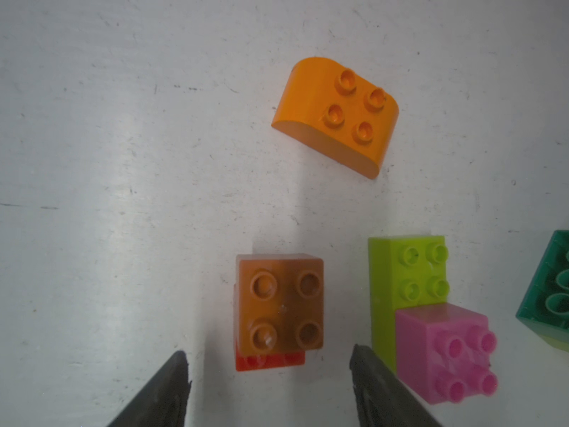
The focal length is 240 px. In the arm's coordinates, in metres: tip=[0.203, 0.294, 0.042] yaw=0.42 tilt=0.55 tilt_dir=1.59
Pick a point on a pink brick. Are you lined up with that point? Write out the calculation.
Pink brick: at (450, 351)
Where the gripper would land: (261, 354)
Offset right in the image ≈ 0.080 m
Offset up in the image ≈ -0.001 m
Image right, in the arm's axes = (cos(yaw), sin(yaw)) = (cos(0.42), sin(0.42)) = (0.913, 0.408)
Image up, in the arm's axes = (-sin(yaw), cos(yaw)) = (-0.408, 0.913)
Move = offset right × image right + offset up × image up = 0.080 × (0.913, 0.408) + (-0.001) × (-0.408, 0.913) = (0.073, 0.032) m
Goal = tip + move = (0.203, 0.294) + (0.073, 0.032) = (0.276, 0.326) m
Length of the move = √(0.073² + 0.032²) = 0.080 m
Lined up (within 0.02 m)? 0.080 ≥ 0.02, so no
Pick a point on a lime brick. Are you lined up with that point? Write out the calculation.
Lime brick: at (406, 270)
Where the gripper would land: (261, 354)
Offset right in the image ≈ 0.076 m
Offset up in the image ≈ 0.030 m
Image right, in the arm's axes = (cos(yaw), sin(yaw)) = (cos(0.42), sin(0.42)) = (0.913, 0.408)
Image up, in the arm's axes = (-sin(yaw), cos(yaw)) = (-0.408, 0.913)
Move = offset right × image right + offset up × image up = 0.076 × (0.913, 0.408) + 0.030 × (-0.408, 0.913) = (0.057, 0.058) m
Goal = tip + move = (0.203, 0.294) + (0.057, 0.058) = (0.260, 0.352) m
Length of the move = √(0.057² + 0.058²) = 0.081 m
Lined up (within 0.02 m)? 0.081 ≥ 0.02, so no
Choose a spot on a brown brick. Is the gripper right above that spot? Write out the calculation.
Brown brick: at (280, 301)
Where the gripper would land: (261, 354)
Offset right in the image ≈ 0.005 m
Offset up in the image ≈ 0.022 m
Image right, in the arm's axes = (cos(yaw), sin(yaw)) = (cos(0.42), sin(0.42)) = (0.913, 0.408)
Image up, in the arm's axes = (-sin(yaw), cos(yaw)) = (-0.408, 0.913)
Move = offset right × image right + offset up × image up = 0.005 × (0.913, 0.408) + 0.022 × (-0.408, 0.913) = (-0.004, 0.022) m
Goal = tip + move = (0.203, 0.294) + (-0.004, 0.022) = (0.199, 0.316) m
Length of the move = √((-0.004)² + 0.022²) = 0.022 m
Lined up (within 0.02 m)? 0.022 ≥ 0.02, so no
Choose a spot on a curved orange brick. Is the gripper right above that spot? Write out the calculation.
Curved orange brick: at (336, 114)
Where the gripper would land: (261, 354)
Offset right in the image ≈ 0.038 m
Offset up in the image ≈ 0.099 m
Image right, in the arm's axes = (cos(yaw), sin(yaw)) = (cos(0.42), sin(0.42)) = (0.913, 0.408)
Image up, in the arm's axes = (-sin(yaw), cos(yaw)) = (-0.408, 0.913)
Move = offset right × image right + offset up × image up = 0.038 × (0.913, 0.408) + 0.099 × (-0.408, 0.913) = (-0.006, 0.106) m
Goal = tip + move = (0.203, 0.294) + (-0.006, 0.106) = (0.197, 0.400) m
Length of the move = √((-0.006)² + 0.106²) = 0.106 m
Lined up (within 0.02 m)? 0.106 ≥ 0.02, so no
